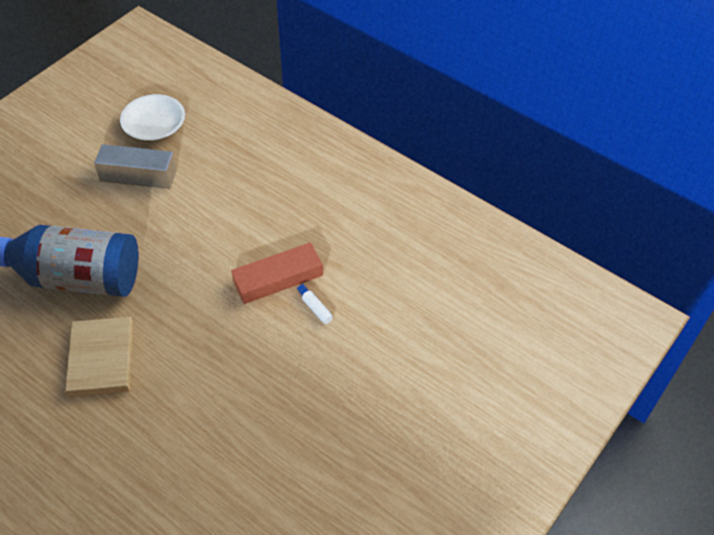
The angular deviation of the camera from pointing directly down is 36 deg.
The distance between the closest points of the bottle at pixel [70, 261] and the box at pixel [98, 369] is 2 cm.
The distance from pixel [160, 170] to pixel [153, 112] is 12 cm.
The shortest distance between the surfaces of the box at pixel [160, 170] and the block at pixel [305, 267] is 15 cm.
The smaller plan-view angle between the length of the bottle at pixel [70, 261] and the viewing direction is 84 deg.
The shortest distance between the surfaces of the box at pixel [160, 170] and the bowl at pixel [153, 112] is 3 cm.
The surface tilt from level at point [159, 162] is 0 deg.
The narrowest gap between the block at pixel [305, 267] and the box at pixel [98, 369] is 11 cm.
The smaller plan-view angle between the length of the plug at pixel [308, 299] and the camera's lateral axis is 52 deg.
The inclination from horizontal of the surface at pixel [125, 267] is 90 deg.
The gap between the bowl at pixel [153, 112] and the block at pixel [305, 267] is 22 cm.
